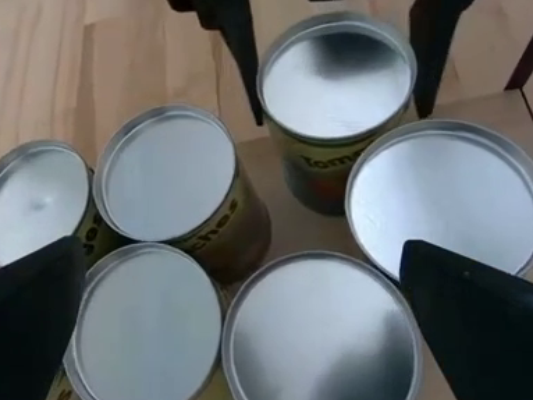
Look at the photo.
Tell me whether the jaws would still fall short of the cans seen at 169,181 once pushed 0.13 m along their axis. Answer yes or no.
No.
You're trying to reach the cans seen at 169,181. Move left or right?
Left.
